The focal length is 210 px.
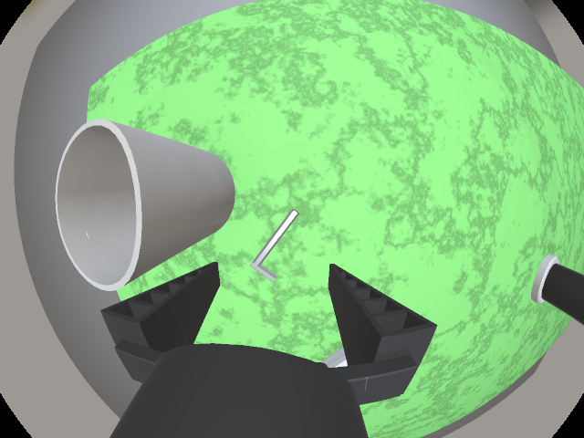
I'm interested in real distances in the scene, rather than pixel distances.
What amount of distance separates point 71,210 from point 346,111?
0.212 meters

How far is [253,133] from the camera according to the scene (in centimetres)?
16.6

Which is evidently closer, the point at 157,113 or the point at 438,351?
the point at 157,113

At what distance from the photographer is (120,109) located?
0.164m

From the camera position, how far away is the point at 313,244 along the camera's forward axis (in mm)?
178

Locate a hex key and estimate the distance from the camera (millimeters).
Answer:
[272,245], 173 millimeters

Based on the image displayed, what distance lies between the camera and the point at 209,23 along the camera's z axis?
0.481ft

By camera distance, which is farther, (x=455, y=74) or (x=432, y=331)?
(x=455, y=74)

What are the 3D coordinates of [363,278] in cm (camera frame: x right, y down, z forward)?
(6.6, 5.5, 18.1)

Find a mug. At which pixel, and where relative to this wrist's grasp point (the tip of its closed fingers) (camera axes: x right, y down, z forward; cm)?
(163, 199), offset (-4.1, -4.3, -5.1)

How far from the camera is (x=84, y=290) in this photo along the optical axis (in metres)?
1.270

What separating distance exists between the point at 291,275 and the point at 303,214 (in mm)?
55

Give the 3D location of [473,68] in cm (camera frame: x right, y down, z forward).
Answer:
(21.6, -17.9, 13.8)

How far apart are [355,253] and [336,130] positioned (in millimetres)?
107

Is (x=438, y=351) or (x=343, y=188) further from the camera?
(x=438, y=351)

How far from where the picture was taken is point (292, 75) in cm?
15.6

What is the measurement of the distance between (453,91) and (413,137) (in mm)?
86

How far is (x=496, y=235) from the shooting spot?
0.168 m

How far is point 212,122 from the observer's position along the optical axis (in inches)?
6.51
